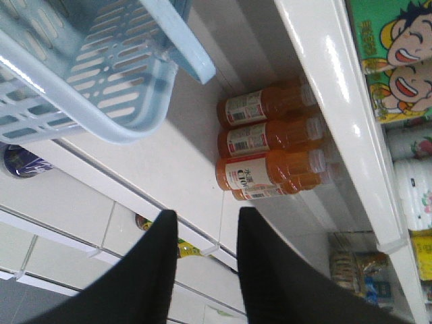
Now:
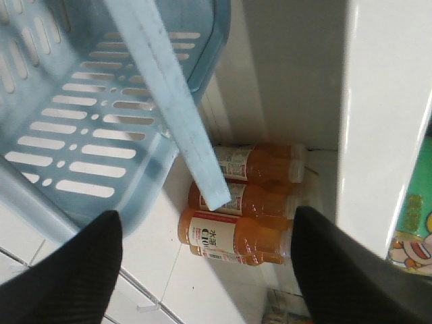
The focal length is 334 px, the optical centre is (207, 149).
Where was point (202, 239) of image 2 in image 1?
[240, 179]
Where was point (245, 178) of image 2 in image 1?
[264, 117]
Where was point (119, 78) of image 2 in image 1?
[117, 36]
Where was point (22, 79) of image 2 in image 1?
[43, 60]
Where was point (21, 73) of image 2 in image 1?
[41, 56]
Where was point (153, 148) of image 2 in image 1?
[156, 71]
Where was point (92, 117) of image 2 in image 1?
[104, 70]
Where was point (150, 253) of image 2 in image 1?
[197, 202]
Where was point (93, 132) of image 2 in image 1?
[108, 79]
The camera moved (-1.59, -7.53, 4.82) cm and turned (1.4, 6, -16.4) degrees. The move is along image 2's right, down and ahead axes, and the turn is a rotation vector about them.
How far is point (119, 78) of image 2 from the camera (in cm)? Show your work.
Same point in image 1: (117, 36)
Lens distortion: small
Corrected for the turn = (117, 36) rotated by (-1.4, -6, 16.4) degrees = (115, 16)
Disparity in y = 16 − 78 = -62 px
Pixels from centre = 16 − 149 = -133 px
Depth = (focal length × move down − pixels from centre × move ahead) ÷ disparity = (334 × (-7.53) − (-133) × 4.82) ÷ (-62) = (-2515.02 − (-641.06)) ÷ (-62) = -1873.96 ÷ (-62) = 30.2 cm
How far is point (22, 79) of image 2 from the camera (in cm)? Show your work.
Same point in image 1: (43, 60)
Lens distortion: small
Corrected for the turn = (43, 60) rotated by (-1.4, -6, 16.4) degrees = (32, 14)
Disparity in y = 14 − 79 = -65 px
Pixels from centre = 14 − 149 = -135 px
Depth = (focal length × move down − pixels from centre × move ahead) ÷ disparity = (334 × (-7.53) − (-135) × 4.82) ÷ (-65) = (-2515.02 − (-650.7)) ÷ (-65) = -1864.32 ÷ (-65) = 28.7 cm
